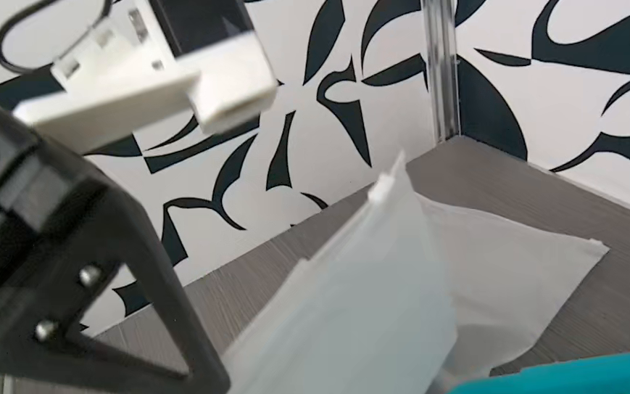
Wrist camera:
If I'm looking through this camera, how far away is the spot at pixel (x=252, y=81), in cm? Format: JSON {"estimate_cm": 18}
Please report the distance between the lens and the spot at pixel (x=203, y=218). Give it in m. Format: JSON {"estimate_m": 0.70}
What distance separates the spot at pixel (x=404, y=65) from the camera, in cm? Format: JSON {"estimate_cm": 77}
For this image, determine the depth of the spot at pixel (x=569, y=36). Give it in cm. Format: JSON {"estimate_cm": 59}
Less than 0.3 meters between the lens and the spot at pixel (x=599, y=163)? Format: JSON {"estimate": false}
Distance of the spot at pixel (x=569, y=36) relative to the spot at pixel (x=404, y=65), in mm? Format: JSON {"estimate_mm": 239}
